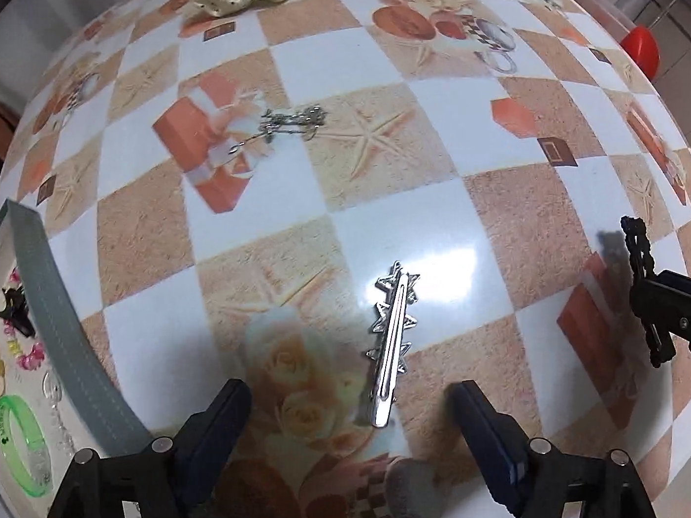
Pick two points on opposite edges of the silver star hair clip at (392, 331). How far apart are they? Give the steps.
Physical size ~ 6.7 cm
Edges: (379, 427), (401, 266)
Size in the image = sqrt((401 - 379)**2 + (427 - 266)**2) = 162 px
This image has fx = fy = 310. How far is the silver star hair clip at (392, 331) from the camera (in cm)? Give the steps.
Depth = focal length * physical size / size in the image = 310 * 6.7 / 162 = 12.8 cm
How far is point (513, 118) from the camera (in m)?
0.134
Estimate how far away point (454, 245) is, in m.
0.126
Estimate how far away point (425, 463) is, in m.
0.116
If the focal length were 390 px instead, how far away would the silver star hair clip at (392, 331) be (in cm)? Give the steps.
Depth = focal length * physical size / size in the image = 390 * 6.7 / 162 = 16.1 cm
